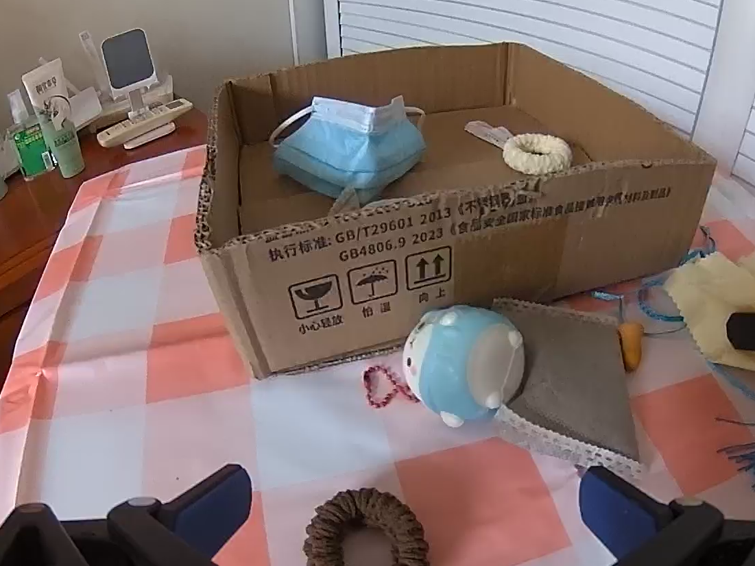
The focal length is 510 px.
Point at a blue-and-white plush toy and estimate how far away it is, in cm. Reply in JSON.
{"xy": [464, 354], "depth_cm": 18.5}
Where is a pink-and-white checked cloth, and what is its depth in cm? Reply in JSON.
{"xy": [129, 391], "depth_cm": 22.2}
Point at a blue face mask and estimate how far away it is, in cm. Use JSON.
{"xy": [354, 146], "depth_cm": 26.5}
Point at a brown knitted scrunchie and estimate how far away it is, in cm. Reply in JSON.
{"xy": [354, 509], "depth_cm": 17.3}
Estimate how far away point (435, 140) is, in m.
0.359
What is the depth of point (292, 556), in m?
0.174
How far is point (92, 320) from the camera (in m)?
0.255
